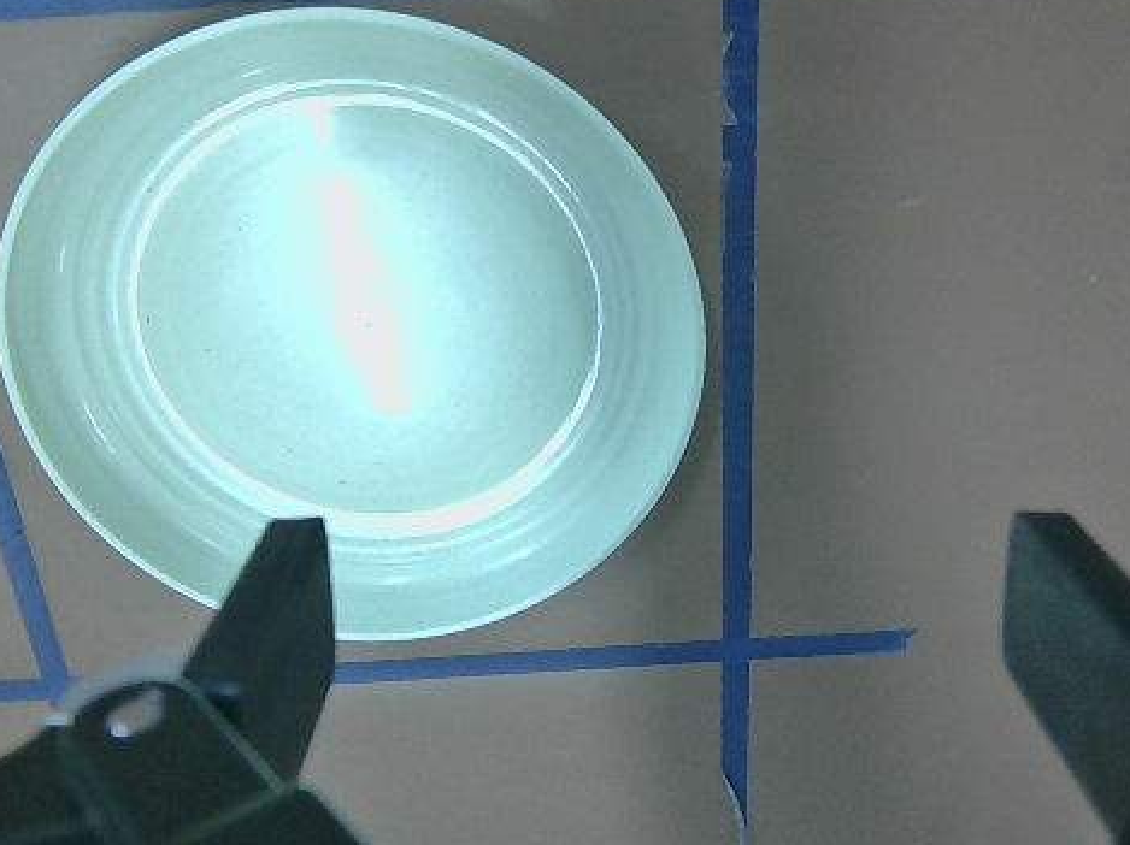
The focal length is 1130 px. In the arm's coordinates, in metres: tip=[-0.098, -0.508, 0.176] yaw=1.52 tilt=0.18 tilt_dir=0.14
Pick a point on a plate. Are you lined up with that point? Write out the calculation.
Plate: at (338, 270)
Where the gripper would land: (618, 193)
Gap right in the picture ~ -0.081 m
Gap up in the picture ~ -0.026 m
Picture right, in the arm's axes = (cos(yaw), sin(yaw)) = (cos(1.52), sin(1.52)) = (0.051, 0.999)
Picture up, in the arm's axes = (-sin(yaw), cos(yaw)) = (-0.999, 0.051)
Move = gap right * picture right + gap up * picture up = -0.081 * (0.051, 0.999) + (-0.026) * (-0.999, 0.051) = (0.022, -0.082) m
Target = tip + move = (-0.098, -0.508) + (0.022, -0.082) = (-0.076, -0.590) m
Length of the move = sqrt(0.022**2 + (-0.082)**2) = 0.085 m
Lined up (within 0.02 m)? 0.085 >= 0.02, so no
